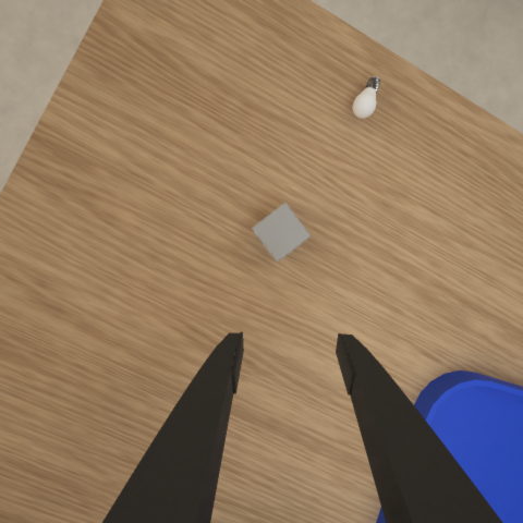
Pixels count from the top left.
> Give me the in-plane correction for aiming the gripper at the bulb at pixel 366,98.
right by 2.8 in, up by 6.5 in
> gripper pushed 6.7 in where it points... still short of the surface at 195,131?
no
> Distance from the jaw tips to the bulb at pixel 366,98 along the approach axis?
4.9 in
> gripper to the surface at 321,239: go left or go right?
right
